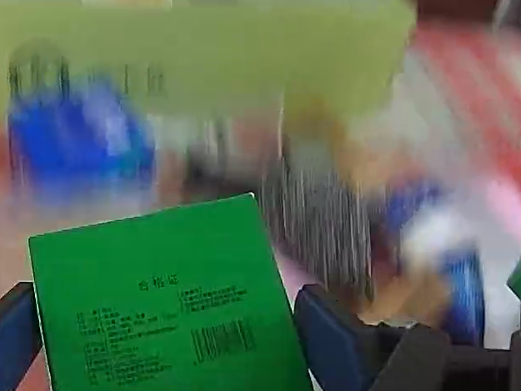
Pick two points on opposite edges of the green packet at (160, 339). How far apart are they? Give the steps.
True size ≈ 5.5 cm
Edge pixels: (46, 362), (290, 313)
Size in the image = √((290 − 46)² + (362 − 313)²) = 249 px
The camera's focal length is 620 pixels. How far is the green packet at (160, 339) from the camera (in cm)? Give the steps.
Distance = focal length × true size / size in the image = 620 × 5.5 / 249 = 13.7 cm
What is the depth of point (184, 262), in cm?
14.2
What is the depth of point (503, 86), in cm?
48.7
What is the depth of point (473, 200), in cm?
34.5
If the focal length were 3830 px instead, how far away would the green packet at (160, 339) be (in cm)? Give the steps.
Distance = focal length × true size / size in the image = 3830 × 5.5 / 249 = 84.6 cm
